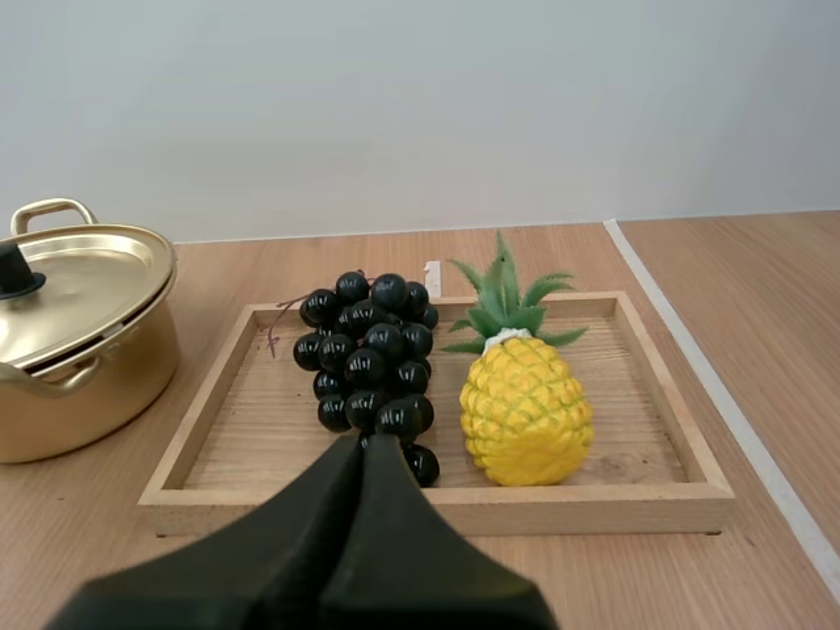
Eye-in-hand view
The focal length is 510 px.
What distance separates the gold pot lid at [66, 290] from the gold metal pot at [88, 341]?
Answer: 2.3 inches.
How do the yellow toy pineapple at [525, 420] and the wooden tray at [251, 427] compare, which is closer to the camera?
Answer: The yellow toy pineapple.
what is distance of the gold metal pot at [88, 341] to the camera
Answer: 10.0 inches.
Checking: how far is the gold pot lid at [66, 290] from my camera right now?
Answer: 11.4 inches.
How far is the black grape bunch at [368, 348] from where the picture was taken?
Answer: 10.0 inches.
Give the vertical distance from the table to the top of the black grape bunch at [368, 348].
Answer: 2.5 inches.
